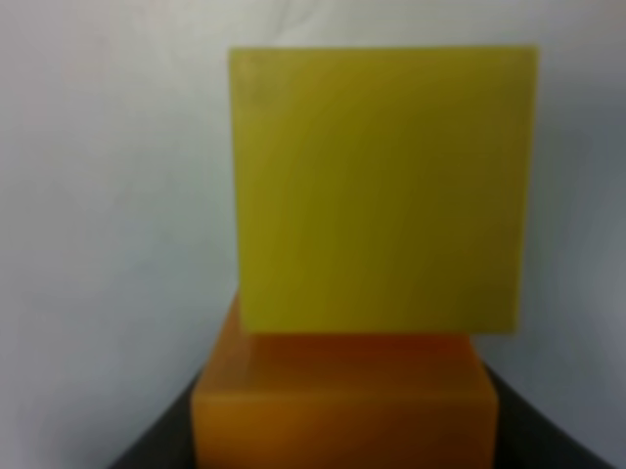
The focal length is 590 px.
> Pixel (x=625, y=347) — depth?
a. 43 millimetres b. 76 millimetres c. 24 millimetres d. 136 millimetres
d
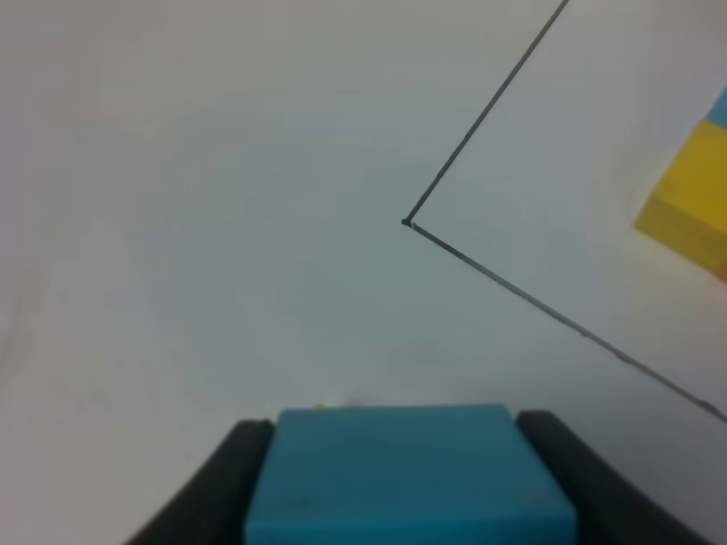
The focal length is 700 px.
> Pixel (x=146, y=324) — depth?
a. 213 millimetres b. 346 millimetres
b
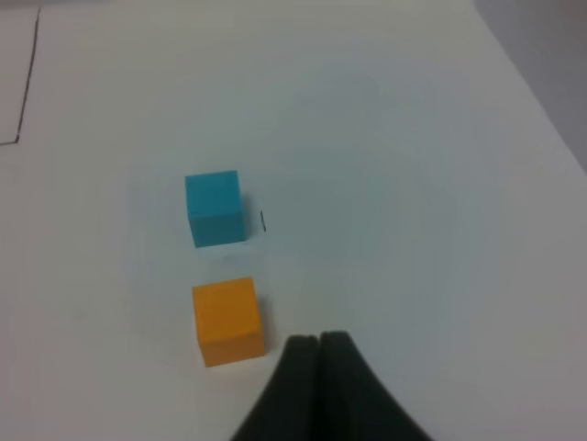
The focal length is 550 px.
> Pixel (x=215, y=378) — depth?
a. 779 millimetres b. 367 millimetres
b
